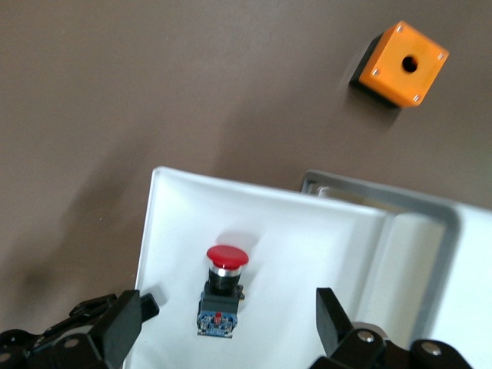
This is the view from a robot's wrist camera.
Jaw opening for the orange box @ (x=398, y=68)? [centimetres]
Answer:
Approximately 9.7 cm.
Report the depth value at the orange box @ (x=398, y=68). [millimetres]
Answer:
Around 365 mm.
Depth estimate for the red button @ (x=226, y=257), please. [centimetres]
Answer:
Its depth is about 24.7 cm.
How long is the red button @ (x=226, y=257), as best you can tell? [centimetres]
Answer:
around 3.5 cm
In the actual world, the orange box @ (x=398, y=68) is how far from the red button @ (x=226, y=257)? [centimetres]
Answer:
Roughly 31.2 cm in a straight line.
